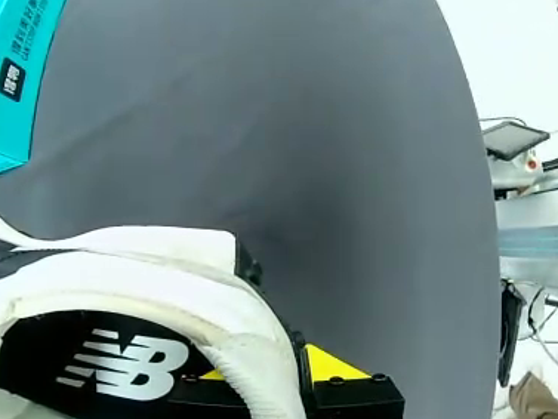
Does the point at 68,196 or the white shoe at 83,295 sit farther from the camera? the point at 68,196
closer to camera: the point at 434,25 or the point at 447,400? the point at 447,400
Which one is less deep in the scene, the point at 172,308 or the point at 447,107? the point at 172,308
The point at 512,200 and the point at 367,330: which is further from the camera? the point at 512,200
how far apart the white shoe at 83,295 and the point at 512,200 about 924 mm
